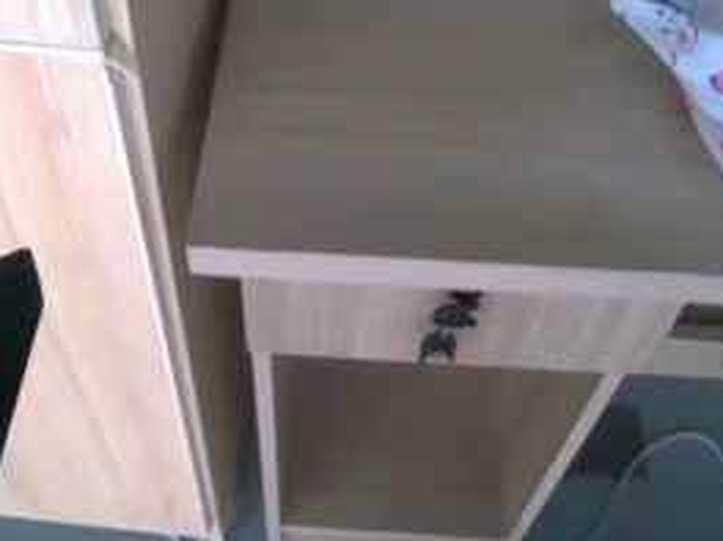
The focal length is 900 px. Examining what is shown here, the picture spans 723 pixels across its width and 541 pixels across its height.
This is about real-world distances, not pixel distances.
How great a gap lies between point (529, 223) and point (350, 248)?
11.3 cm

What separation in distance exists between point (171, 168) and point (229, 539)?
706 millimetres

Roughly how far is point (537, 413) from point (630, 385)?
0.454 meters

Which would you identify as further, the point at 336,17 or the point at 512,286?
the point at 336,17

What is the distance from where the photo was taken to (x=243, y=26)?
0.662m

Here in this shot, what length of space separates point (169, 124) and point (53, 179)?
8.2 cm

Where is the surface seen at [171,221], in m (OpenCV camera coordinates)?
(-0.132, -0.033, 0.623)

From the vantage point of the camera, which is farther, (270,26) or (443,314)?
(270,26)

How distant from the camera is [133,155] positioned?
0.549 m

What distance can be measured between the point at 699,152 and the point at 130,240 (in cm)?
38.2

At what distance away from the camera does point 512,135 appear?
616 mm

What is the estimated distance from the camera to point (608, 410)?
4.291ft

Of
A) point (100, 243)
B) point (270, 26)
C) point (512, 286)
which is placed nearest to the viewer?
point (512, 286)

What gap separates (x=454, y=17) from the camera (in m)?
0.685

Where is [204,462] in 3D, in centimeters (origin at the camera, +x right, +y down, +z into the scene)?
(-16.3, 20.0, 92.3)

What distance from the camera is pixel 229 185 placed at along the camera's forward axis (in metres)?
0.573

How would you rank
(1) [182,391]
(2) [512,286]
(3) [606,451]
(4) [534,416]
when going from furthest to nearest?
(3) [606,451]
(4) [534,416]
(1) [182,391]
(2) [512,286]

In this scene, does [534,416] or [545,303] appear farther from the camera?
[534,416]

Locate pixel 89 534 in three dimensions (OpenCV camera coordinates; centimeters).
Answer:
(-35.9, 34.9, 116.2)

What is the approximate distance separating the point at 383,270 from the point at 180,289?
19.5 cm

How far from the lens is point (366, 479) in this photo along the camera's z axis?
3.619 ft

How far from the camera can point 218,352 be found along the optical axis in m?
0.886

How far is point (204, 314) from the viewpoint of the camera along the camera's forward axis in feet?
2.555
